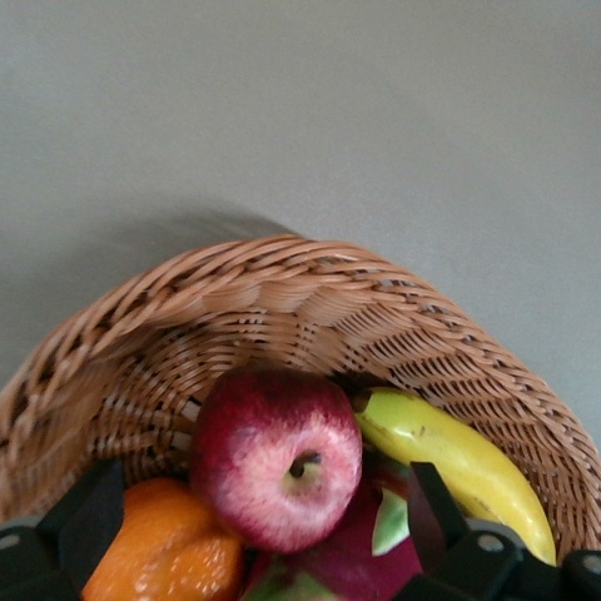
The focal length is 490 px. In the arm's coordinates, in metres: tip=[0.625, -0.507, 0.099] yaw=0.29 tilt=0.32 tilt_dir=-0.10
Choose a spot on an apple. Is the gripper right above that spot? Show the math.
Apple: at (276, 438)
Where the gripper would land: (258, 472)
Gap right in the picture ≈ 0.007 m
Gap up in the picture ≈ 0.013 m
Picture right, in the arm's axes = (cos(yaw), sin(yaw)) = (cos(0.29), sin(0.29)) = (0.958, 0.286)
Picture up, in the arm's axes = (-sin(yaw), cos(yaw)) = (-0.286, 0.958)
Move = gap right × picture right + gap up × picture up = 0.007 × (0.958, 0.286) + 0.013 × (-0.286, 0.958) = (0.003, 0.014) m
Goal = tip + move = (0.625, -0.507) + (0.003, 0.014) = (0.628, -0.493) m
Distance to move = √(0.003² + 0.014²) = 0.014 m
Lined up (within 0.02 m)? 0.014 < 0.02, so yes
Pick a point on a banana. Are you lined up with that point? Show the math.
Banana: at (401, 425)
Where the gripper would land: (258, 472)
Gap right in the picture ≈ 0.085 m
Gap up in the picture ≈ -0.016 m, after correcting for the viewing angle (in raw pixels, the point is above the landing spot)
Picture right, in the arm's axes = (cos(yaw), sin(yaw)) = (cos(0.29), sin(0.29)) = (0.958, 0.286)
Picture up, in the arm's axes = (-sin(yaw), cos(yaw)) = (-0.286, 0.958)
Move = gap right × picture right + gap up × picture up = 0.085 × (0.958, 0.286) + (-0.016) × (-0.286, 0.958) = (0.086, 0.009) m
Goal = tip + move = (0.625, -0.507) + (0.086, 0.009) = (0.711, -0.498) m
Distance to move = √(0.086² + 0.009²) = 0.086 m
Lined up (within 0.02 m)? 0.086 ≥ 0.02, so no
